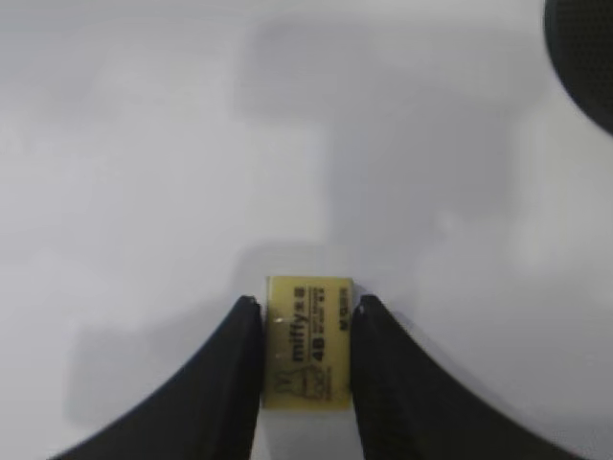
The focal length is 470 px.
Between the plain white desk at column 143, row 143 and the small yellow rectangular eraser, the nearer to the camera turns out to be the small yellow rectangular eraser.
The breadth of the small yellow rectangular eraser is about 19 millimetres.
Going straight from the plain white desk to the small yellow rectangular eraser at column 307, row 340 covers 70 millimetres.
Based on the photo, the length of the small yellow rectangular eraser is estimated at 30 millimetres.
